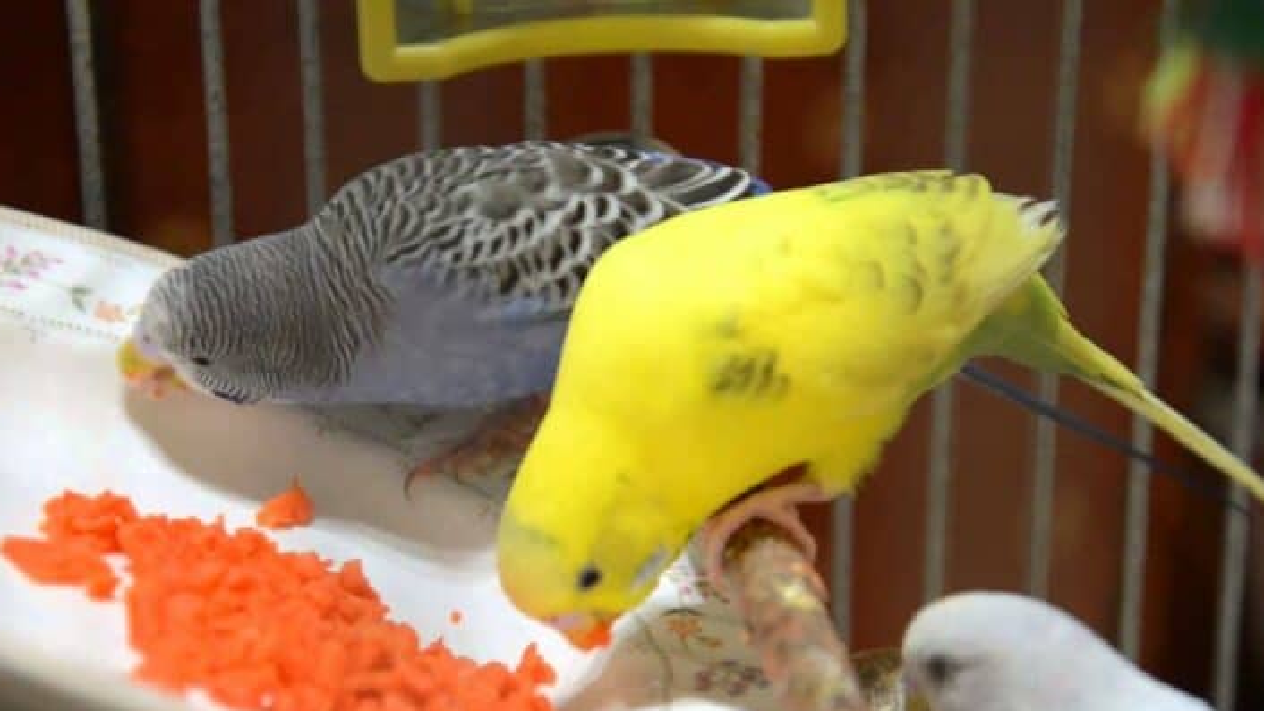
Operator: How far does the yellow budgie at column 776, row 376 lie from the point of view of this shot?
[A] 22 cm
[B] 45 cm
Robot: [B] 45 cm
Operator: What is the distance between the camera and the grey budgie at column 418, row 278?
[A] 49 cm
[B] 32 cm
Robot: [A] 49 cm
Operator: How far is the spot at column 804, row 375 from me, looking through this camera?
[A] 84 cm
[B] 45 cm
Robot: [B] 45 cm
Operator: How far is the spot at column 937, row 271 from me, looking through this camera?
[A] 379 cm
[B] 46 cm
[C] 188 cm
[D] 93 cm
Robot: [B] 46 cm
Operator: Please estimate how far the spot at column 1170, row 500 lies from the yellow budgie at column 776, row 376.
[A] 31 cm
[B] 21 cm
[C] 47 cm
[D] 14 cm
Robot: [D] 14 cm
